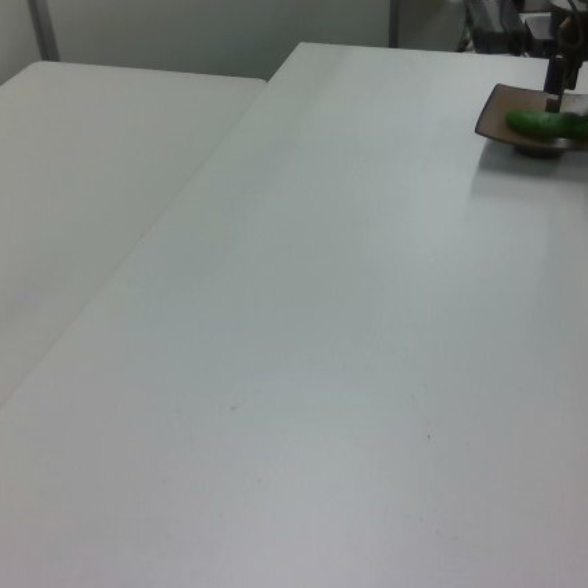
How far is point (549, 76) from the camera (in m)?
1.298
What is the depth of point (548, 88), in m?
1.308
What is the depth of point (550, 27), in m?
1.303
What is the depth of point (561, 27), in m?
1.280
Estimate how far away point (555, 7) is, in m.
1.291
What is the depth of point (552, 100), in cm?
133.5
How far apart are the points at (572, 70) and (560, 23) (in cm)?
7.9
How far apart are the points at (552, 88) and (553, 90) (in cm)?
0.5
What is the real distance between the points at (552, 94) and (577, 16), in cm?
12.8
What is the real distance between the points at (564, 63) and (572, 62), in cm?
4.5
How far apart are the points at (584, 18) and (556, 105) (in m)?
0.143
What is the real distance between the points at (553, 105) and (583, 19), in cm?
14.3
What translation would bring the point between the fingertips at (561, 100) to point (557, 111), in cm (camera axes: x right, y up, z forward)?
-2.0, -2.5, -3.6
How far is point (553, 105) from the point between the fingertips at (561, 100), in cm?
5.5
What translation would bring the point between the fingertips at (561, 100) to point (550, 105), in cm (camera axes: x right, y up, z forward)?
-3.4, -1.7, -4.3
